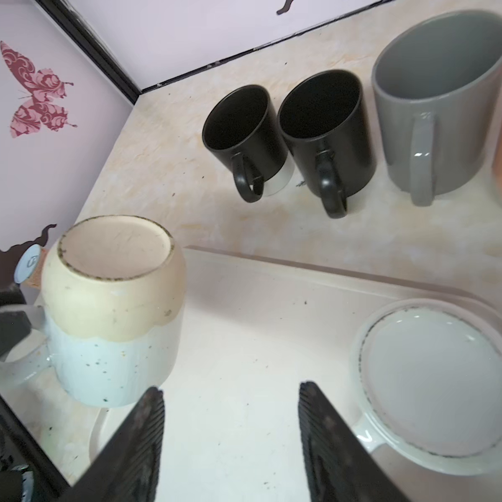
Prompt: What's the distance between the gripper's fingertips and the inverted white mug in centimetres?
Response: 13 cm

